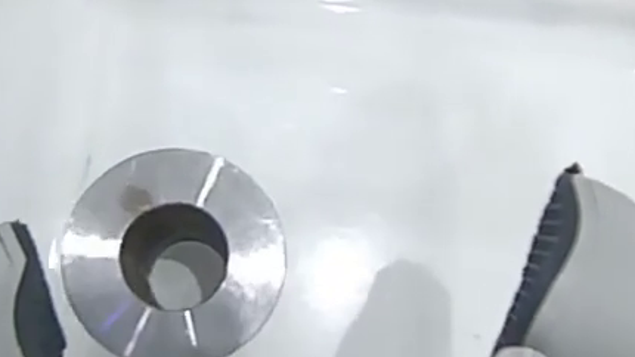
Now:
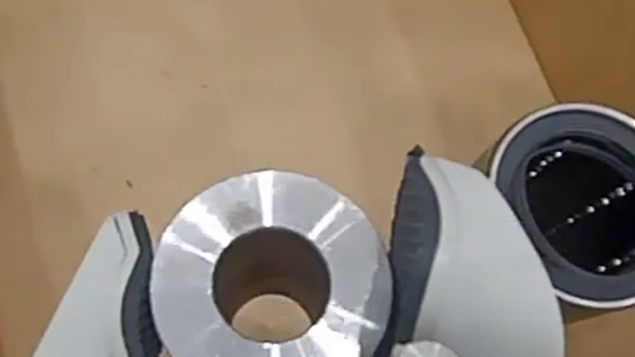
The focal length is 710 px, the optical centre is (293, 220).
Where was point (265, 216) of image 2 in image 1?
moved
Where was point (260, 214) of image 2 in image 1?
moved
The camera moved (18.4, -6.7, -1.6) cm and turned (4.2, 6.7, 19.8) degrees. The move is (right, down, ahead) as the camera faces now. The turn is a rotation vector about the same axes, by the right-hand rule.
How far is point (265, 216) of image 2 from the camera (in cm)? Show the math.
Same point in image 1: it moved, so can't triangulate
Estimated depth ≈ 11.5 cm
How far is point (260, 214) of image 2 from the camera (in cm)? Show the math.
Same point in image 1: it moved, so can't triangulate
Estimated depth ≈ 11.5 cm
